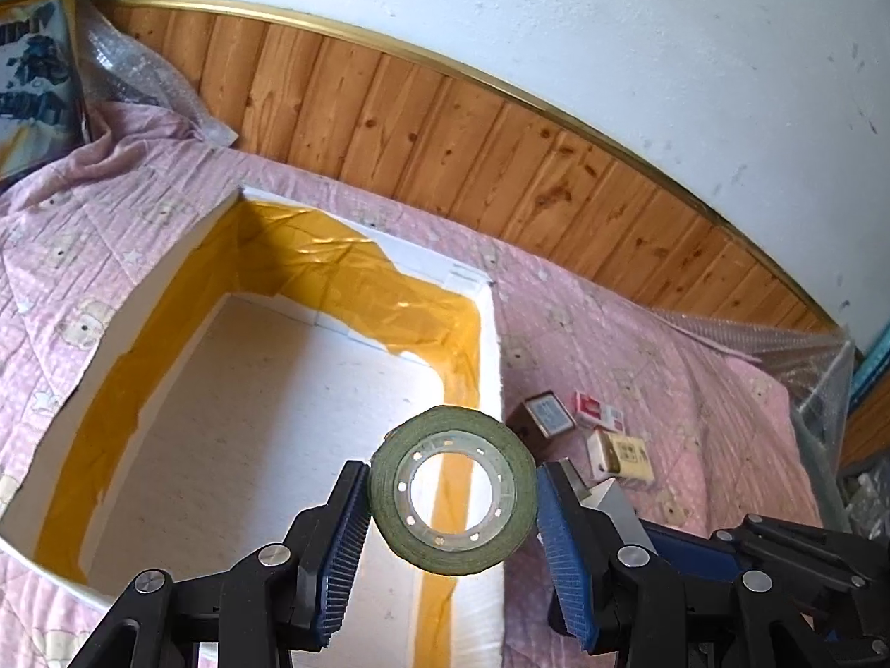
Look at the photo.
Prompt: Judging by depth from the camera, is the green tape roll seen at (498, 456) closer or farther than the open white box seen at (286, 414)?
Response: closer

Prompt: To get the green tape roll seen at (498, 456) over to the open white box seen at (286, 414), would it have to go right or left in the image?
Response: left

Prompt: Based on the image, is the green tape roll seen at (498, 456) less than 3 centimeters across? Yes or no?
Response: no

